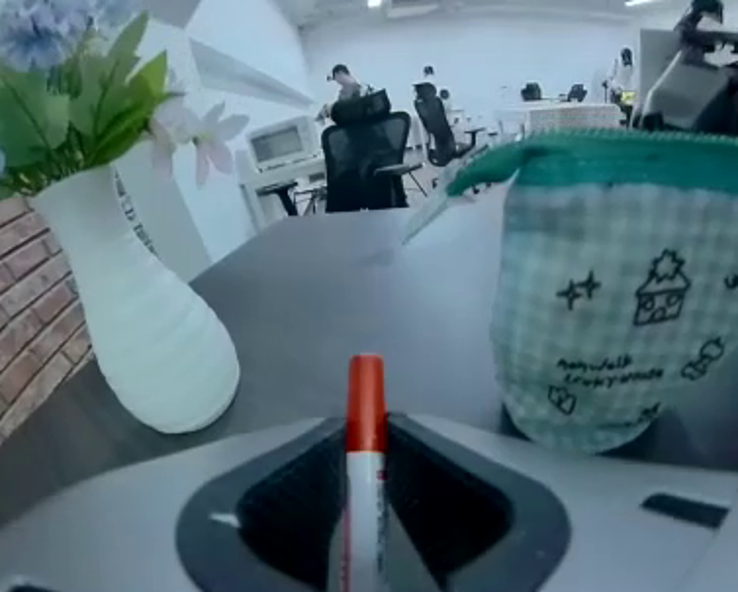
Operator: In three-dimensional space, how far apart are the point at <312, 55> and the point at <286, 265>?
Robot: about 5.466 m
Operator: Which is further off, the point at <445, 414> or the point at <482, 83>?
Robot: the point at <482, 83>
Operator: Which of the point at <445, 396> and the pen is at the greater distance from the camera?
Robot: the point at <445, 396>
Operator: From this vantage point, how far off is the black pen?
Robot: black pen not found
